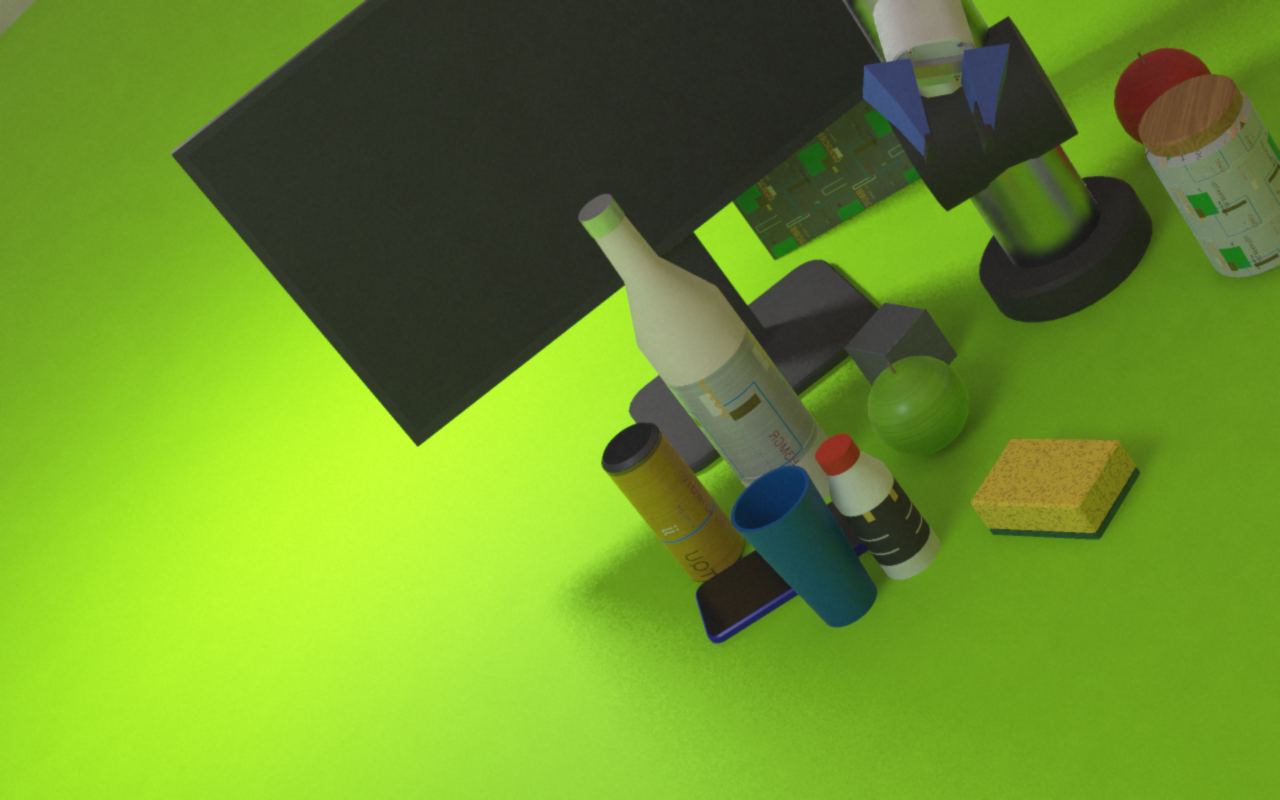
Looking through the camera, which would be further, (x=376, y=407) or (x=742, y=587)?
(x=376, y=407)

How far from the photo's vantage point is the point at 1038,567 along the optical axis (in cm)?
187.2

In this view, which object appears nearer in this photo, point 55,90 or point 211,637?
point 211,637

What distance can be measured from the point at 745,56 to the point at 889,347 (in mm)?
279

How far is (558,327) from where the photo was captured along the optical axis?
222.7cm

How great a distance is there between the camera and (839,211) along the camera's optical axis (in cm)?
239.6

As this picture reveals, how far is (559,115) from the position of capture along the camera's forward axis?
2.158m

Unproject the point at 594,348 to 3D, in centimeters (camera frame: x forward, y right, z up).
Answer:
(249.8, -4.3, 4.8)

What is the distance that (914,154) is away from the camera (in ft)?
6.620

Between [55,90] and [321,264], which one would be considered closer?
[321,264]

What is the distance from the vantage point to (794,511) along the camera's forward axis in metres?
1.888

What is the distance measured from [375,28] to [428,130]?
0.095 metres

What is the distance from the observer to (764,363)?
2048 mm

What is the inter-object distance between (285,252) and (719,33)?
394mm

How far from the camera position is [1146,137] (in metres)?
1.939

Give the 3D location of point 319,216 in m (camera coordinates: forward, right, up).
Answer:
(2.129, -0.256, 0.147)

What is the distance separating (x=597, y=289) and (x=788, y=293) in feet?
0.669

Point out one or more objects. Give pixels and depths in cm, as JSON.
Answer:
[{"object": "jar", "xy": [1218, 171], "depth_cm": 192.0}, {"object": "sponge", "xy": [1055, 488], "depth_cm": 186.8}]
